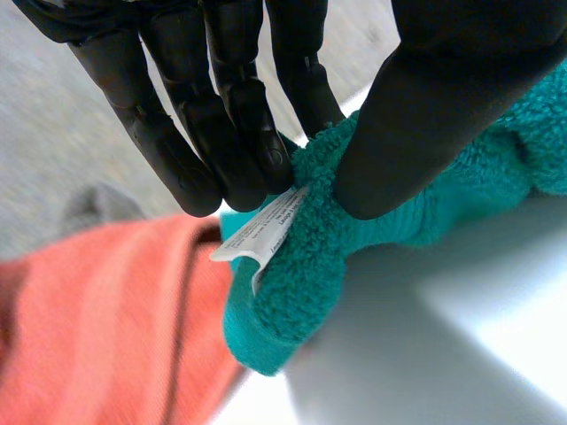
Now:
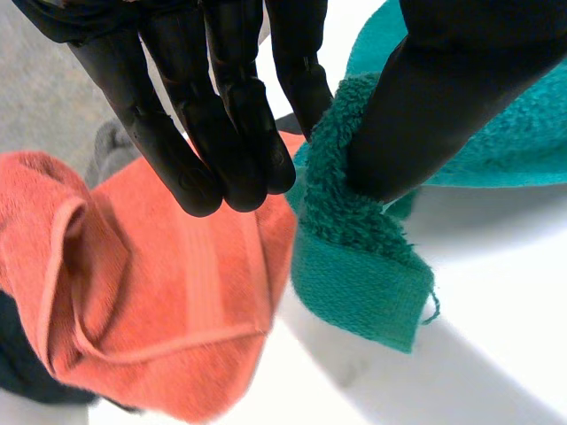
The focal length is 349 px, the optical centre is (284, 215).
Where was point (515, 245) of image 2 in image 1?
out of view
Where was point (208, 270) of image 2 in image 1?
[89, 402]
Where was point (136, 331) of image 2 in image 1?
out of view
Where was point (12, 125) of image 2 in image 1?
[41, 174]
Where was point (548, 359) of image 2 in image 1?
out of view
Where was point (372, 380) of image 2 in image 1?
out of view
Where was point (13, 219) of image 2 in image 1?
out of view
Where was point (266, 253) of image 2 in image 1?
[174, 398]
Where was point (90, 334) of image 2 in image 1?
out of view
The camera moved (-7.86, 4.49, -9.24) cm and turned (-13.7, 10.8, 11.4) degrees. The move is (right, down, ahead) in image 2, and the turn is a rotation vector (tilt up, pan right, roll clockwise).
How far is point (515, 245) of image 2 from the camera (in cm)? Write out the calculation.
In image 1: out of view, so can't triangulate
Depth by eye: about 22.9 cm
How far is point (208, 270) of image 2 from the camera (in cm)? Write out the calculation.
In image 1: (89, 402)
Lens distortion: small
With the camera's turn undone = (89, 402) rotated by (13.7, -10.8, -11.4) degrees = (56, 360)
Disparity in x = 56 - 208 = -152 px
Pixels from centre = 56 - 284 = -228 px
Depth = (focal length * move right - pixels from centre * move ahead) / disparity = (349 * (-7.86) - (-228) * (-9.24)) / (-152) = (-2743.14 - 2106.72) / (-152) = -4849.86 / (-152) = 31.9 cm
